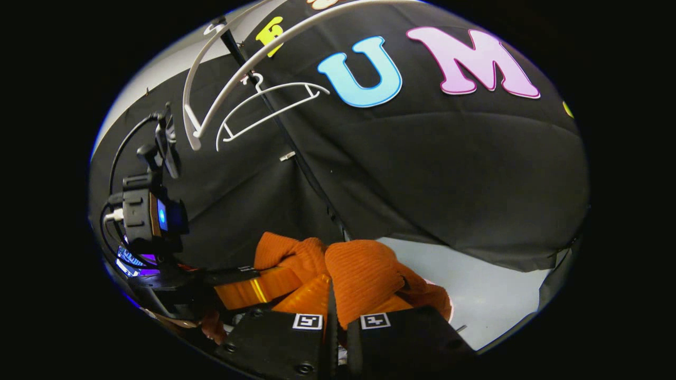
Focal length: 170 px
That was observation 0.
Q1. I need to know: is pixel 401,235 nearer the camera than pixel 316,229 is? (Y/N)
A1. Y

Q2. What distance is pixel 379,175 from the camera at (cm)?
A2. 71.5

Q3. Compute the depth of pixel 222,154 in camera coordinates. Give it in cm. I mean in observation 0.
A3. 70.6

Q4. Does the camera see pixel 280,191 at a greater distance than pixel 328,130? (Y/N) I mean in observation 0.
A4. Y

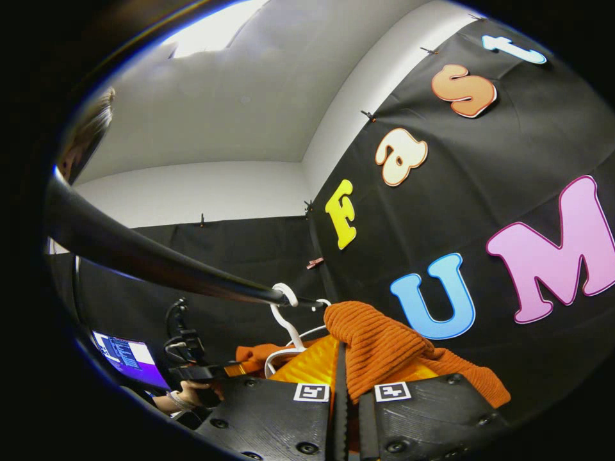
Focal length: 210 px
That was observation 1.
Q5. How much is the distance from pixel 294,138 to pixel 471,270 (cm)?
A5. 227.2

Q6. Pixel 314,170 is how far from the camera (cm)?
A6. 211.7

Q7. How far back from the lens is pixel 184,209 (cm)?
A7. 164.6

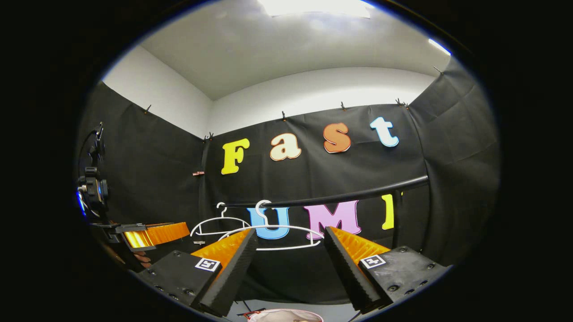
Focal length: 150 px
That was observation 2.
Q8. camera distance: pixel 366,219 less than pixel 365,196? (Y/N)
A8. N

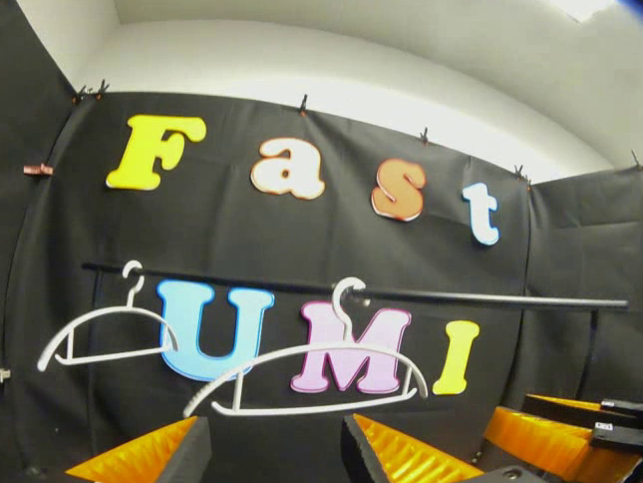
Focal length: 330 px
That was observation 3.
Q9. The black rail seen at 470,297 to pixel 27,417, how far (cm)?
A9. 113.4

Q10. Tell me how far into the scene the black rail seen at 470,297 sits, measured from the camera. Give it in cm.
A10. 36.2

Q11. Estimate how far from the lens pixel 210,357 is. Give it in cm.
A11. 71.2

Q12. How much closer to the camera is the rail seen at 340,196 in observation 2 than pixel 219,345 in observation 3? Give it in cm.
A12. 47.7

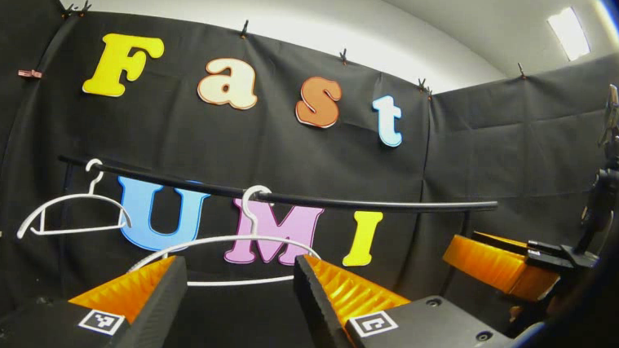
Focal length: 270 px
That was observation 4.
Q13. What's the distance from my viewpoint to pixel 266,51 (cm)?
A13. 96.5

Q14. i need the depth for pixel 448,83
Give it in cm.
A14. 186.3

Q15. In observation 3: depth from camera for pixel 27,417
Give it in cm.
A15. 47.1

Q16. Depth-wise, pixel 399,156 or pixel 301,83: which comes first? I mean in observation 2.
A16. pixel 399,156

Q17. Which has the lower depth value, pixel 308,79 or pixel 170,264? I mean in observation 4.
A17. pixel 170,264

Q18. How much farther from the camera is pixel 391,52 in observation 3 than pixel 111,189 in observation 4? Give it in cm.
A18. 118.2

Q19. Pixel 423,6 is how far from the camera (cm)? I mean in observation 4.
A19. 177.6

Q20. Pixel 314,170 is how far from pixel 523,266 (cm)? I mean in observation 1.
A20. 208.0

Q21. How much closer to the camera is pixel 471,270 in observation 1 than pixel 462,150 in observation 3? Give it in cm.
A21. 83.5

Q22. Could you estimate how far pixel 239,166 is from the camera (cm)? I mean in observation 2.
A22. 104.7

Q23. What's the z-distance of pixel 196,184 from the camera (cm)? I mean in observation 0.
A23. 65.2

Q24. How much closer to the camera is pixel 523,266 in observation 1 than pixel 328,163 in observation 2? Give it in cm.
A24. 65.2

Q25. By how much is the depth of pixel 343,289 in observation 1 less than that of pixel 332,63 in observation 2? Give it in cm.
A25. 64.6

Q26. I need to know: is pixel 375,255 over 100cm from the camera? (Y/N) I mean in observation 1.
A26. N

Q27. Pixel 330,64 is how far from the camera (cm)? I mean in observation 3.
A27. 168.3

